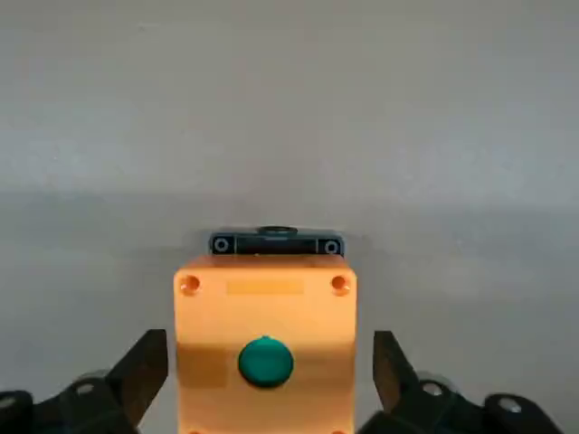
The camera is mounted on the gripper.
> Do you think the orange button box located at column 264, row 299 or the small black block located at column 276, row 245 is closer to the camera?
The orange button box sits closer.
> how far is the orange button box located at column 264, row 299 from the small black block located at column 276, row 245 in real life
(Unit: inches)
2.1 in or so.
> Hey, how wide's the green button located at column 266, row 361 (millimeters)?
My estimate is 21 mm.
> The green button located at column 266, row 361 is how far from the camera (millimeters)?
The camera is 132 mm from the green button located at column 266, row 361.
